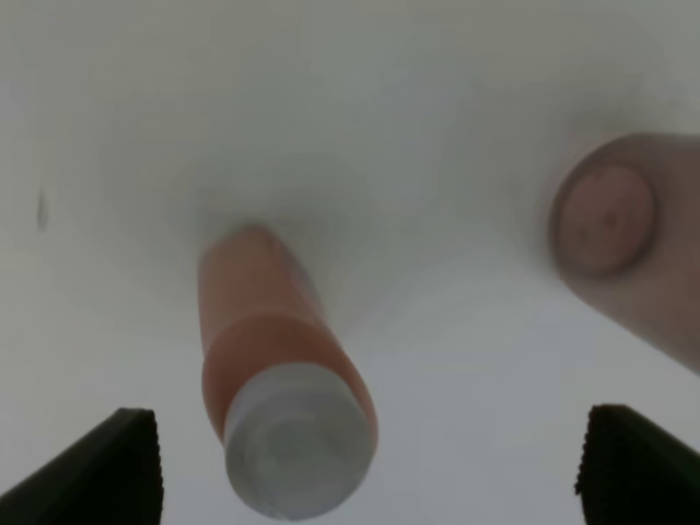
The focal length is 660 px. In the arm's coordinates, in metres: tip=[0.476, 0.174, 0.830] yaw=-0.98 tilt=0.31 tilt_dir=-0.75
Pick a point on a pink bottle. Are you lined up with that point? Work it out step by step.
Pink bottle: pixel (264, 328)
Where the gripper would land: (375, 427)
Error right in the image ≈ -0.016 m
Error up in the image ≈ 0.012 m
Image right, in the arm's axes = (cos(yaw), sin(yaw)) = (cos(-0.98), sin(-0.98)) = (0.557, -0.830)
Image up, in the arm's axes = (-sin(yaw), cos(yaw)) = (0.830, 0.557)
Move = error right × image right + error up × image up = -0.016 × (0.557, -0.830) + 0.012 × (0.830, 0.557) = (0.001, 0.020) m
Target = tip + move = (0.476, 0.174) + (0.001, 0.020) = (0.477, 0.194) m
Distance to move = √(0.001² + 0.020²) = 0.02002 m
Lined up (within 0.02 m)? 0.02002 ≥ 0.02, so no
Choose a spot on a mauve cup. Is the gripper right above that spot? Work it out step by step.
Mauve cup: pixel (613, 231)
Where the gripper would land: (375, 427)
Error right in the image ≈ 0.101 m
Error up in the image ≈ 0.011 m
Image right, in the arm's axes = (cos(yaw), sin(yaw)) = (cos(-0.98), sin(-0.98)) = (0.557, -0.830)
Image up, in the arm's axes = (-sin(yaw), cos(yaw)) = (0.830, 0.557)
Move = error right × image right + error up × image up = 0.101 × (0.557, -0.830) + 0.011 × (0.830, 0.557) = (0.065, -0.078) m
Target = tip + move = (0.476, 0.174) + (0.065, -0.078) = (0.541, 0.096) m
Distance to move = √(0.065² + (-0.078)²) = 0.102 m
Lined up (within 0.02 m)? 0.102 ≥ 0.02, so no
